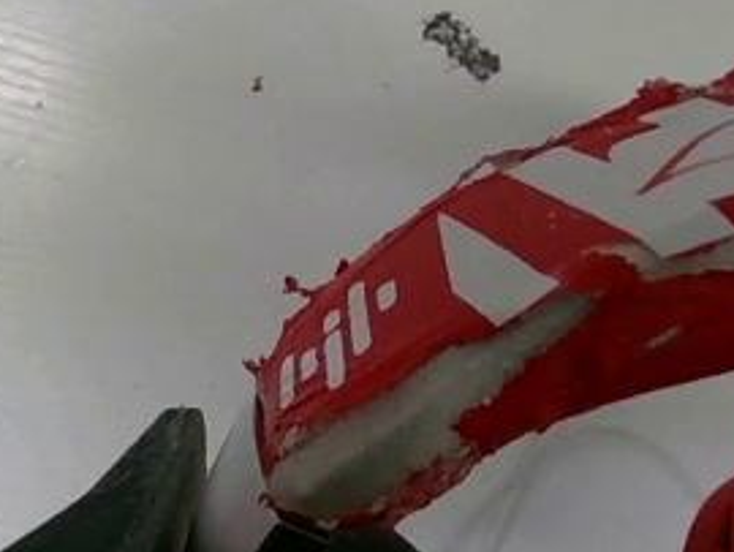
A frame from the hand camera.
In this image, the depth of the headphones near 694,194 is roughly 8.1 cm.
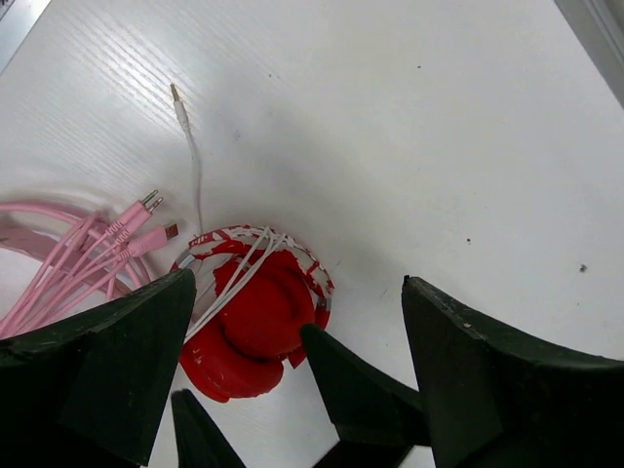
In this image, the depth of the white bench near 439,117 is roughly 36.0 cm.
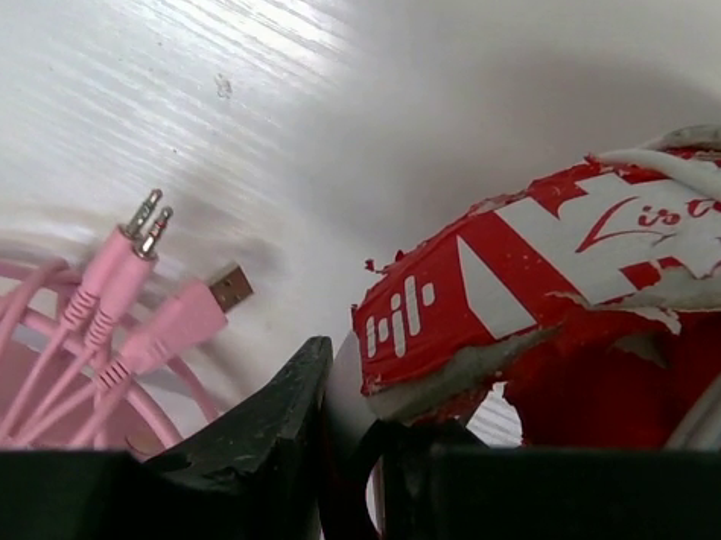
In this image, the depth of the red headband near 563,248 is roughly 8.1 cm.
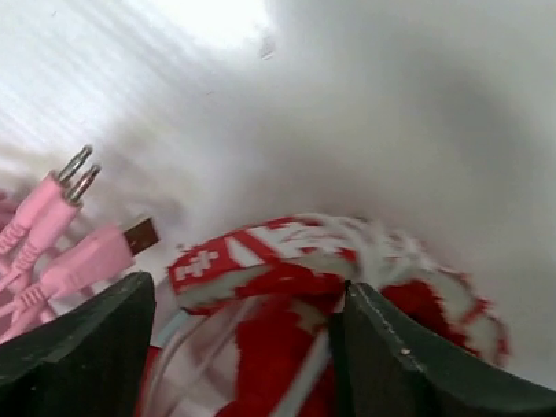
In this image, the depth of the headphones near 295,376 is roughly 16.1 cm.
